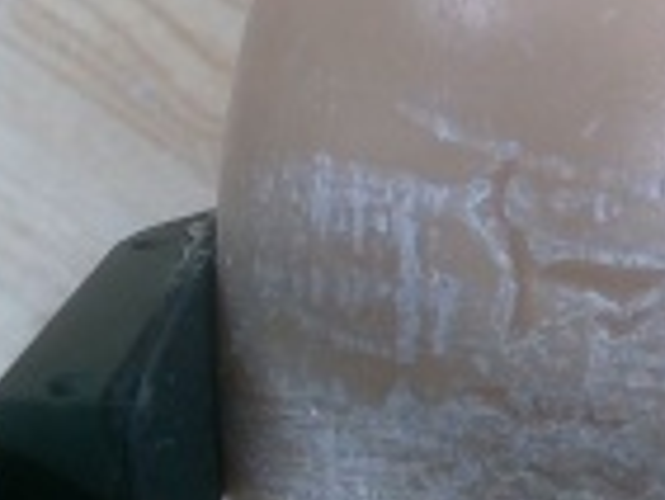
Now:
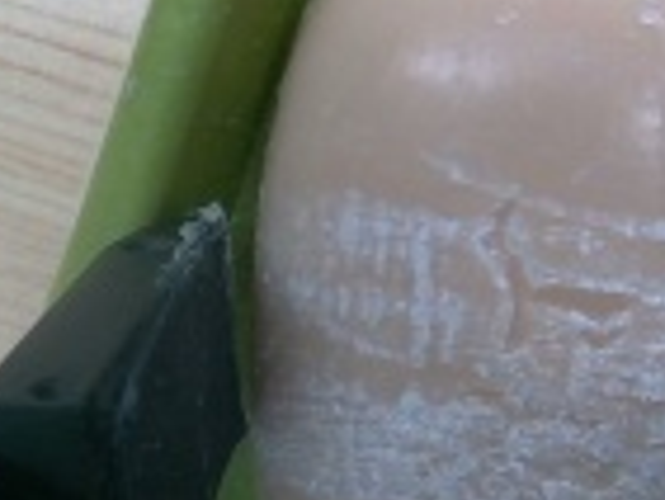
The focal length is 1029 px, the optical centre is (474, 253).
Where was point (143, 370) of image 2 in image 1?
on the gripper
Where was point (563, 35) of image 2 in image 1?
moved
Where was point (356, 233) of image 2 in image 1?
moved
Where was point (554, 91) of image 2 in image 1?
moved
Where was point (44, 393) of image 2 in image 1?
on the gripper
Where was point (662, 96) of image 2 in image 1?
moved
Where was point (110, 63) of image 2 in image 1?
out of view
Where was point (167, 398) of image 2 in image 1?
on the gripper
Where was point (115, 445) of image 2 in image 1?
on the gripper
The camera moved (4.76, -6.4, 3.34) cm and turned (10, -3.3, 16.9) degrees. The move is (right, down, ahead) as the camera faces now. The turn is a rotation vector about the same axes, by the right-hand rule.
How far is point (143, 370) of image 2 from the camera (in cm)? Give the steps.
Same point in image 1: it moves with the camera, so can't triangulate
Depth by eye ~ 6.9 cm
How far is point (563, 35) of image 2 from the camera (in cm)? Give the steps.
Same point in image 1: it moved, so can't triangulate
Depth by eye ~ 7.9 cm
